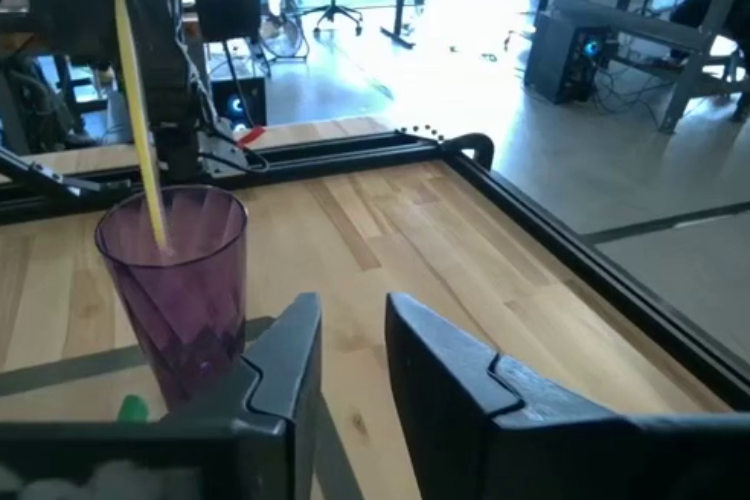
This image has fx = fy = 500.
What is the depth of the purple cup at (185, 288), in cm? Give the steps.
Real size ≈ 7.5 cm
Endpoints: (128, 313), (244, 263)
Size in the image = √((244 - 128)² + (313 - 263)²) = 126 px
Distance = focal length · real size / size in the image = 500 · 7.5 / 126 = 29.8 cm
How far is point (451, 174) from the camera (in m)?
0.68
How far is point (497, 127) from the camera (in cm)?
286.8
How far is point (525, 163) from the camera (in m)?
2.49
